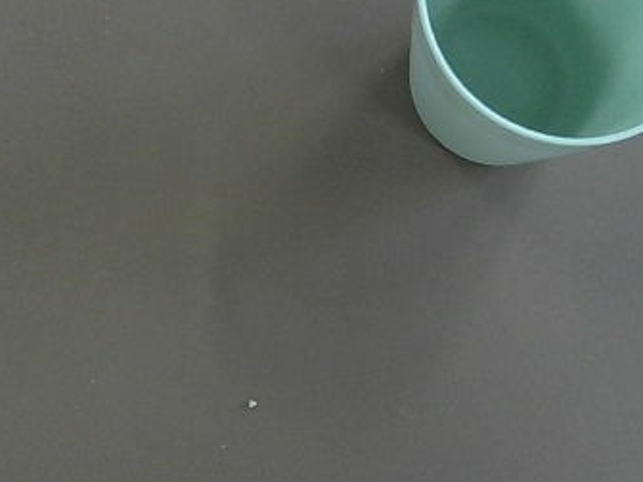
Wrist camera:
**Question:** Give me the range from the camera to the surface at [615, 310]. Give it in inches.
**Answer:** 11.2 inches

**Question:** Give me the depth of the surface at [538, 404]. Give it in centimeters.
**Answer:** 28.0 centimeters

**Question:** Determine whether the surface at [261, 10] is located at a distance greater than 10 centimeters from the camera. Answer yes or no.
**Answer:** yes

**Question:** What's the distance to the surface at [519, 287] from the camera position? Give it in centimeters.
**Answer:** 28.3 centimeters

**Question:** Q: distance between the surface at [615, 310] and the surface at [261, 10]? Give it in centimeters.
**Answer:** 15.1 centimeters

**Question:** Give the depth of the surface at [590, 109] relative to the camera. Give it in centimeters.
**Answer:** 26.7 centimeters

